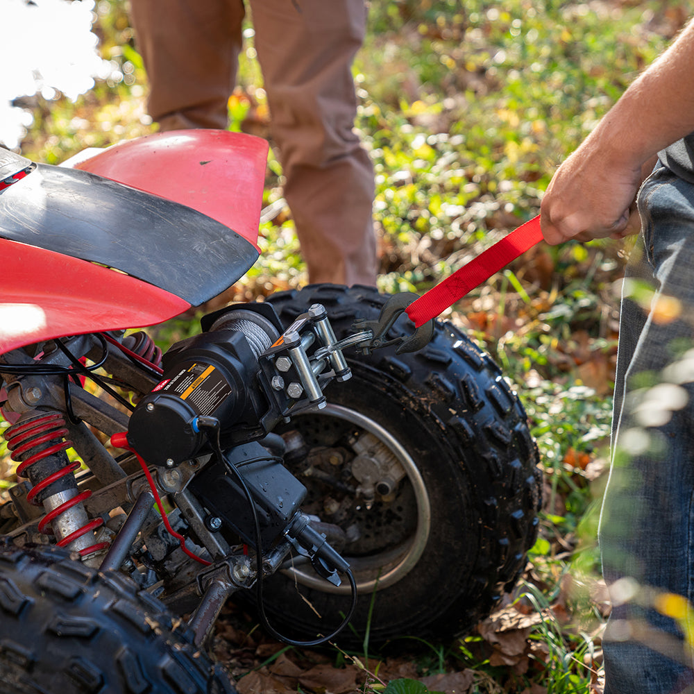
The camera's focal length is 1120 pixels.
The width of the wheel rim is 0.23 m.
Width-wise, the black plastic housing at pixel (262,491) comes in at 0.11 m.
